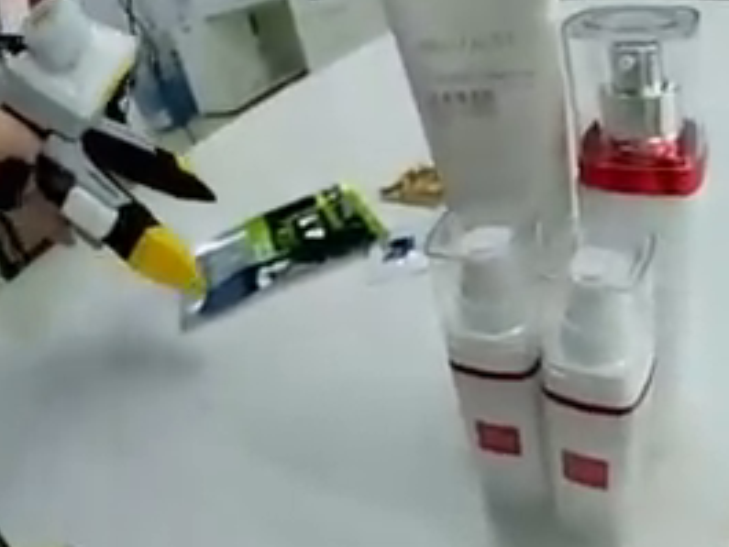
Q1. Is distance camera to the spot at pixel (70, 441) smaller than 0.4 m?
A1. Yes

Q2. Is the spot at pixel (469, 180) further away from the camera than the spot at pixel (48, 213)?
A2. No

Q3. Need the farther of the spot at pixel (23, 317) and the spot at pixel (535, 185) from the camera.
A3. The spot at pixel (23, 317)

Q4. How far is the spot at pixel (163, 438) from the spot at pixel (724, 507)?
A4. 0.281 m

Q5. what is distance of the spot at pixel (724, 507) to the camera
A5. 0.177 m

